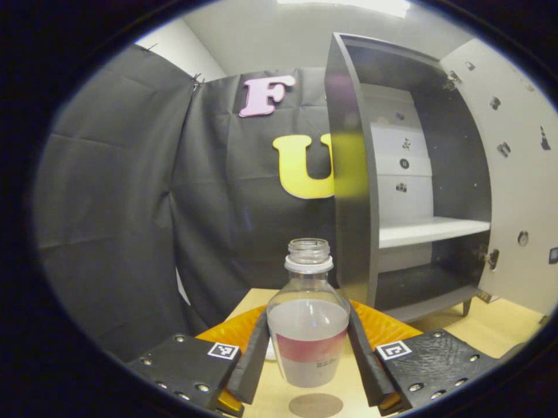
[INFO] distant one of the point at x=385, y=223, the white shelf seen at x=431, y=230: The point at x=385, y=223.
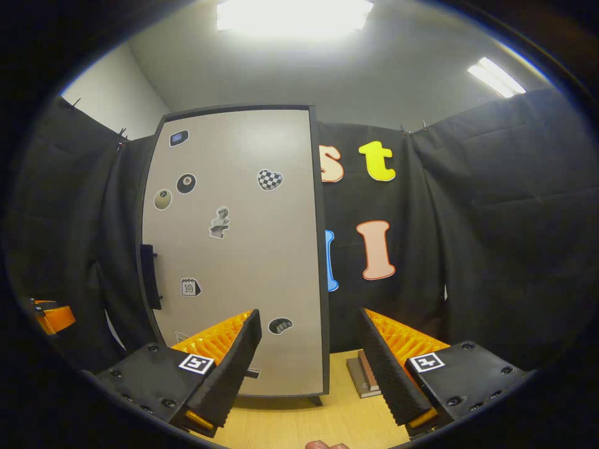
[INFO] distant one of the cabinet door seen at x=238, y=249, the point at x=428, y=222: The point at x=428, y=222.
